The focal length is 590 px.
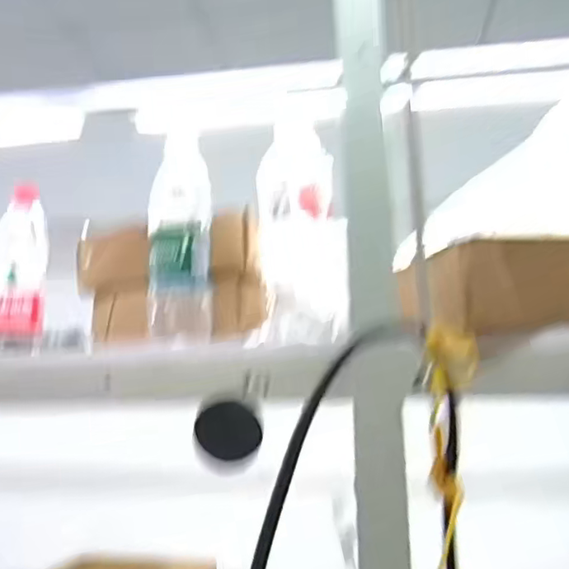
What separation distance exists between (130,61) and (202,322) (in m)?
2.246

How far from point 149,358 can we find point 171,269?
9.1 centimetres

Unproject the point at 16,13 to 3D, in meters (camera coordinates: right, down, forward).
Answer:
(-1.070, -1.083, 2.342)

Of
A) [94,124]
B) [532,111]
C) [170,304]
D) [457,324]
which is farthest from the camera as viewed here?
[94,124]

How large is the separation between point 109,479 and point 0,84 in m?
1.683

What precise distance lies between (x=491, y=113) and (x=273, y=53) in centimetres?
169.8

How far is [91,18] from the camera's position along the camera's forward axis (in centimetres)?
242.2

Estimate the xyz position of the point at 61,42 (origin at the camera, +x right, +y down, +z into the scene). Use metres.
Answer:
(-0.935, -1.015, 2.456)

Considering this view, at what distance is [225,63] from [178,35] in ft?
0.731

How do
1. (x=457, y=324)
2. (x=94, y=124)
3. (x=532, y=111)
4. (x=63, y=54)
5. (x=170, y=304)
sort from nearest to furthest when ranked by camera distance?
(x=457, y=324)
(x=170, y=304)
(x=532, y=111)
(x=94, y=124)
(x=63, y=54)

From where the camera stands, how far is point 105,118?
4.040 feet

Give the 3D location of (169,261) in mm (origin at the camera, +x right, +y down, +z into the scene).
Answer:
(-114, -22, 581)

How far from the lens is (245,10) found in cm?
236.5

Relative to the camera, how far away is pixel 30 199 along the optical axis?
764 millimetres

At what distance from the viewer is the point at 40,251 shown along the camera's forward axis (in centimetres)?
75.1

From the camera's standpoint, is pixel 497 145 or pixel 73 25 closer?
pixel 497 145

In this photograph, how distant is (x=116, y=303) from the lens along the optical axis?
2.137 ft

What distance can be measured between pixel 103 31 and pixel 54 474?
5.927ft

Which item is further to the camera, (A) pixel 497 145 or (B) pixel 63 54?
(B) pixel 63 54

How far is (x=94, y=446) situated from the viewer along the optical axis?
219.7 centimetres

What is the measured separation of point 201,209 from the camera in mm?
614

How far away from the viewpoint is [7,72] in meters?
2.443

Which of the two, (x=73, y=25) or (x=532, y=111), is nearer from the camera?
(x=532, y=111)
